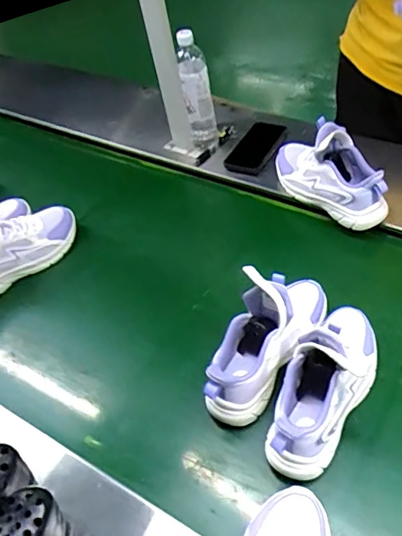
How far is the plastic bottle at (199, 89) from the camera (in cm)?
97.4
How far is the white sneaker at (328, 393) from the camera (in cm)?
63.8
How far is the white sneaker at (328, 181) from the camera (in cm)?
86.1
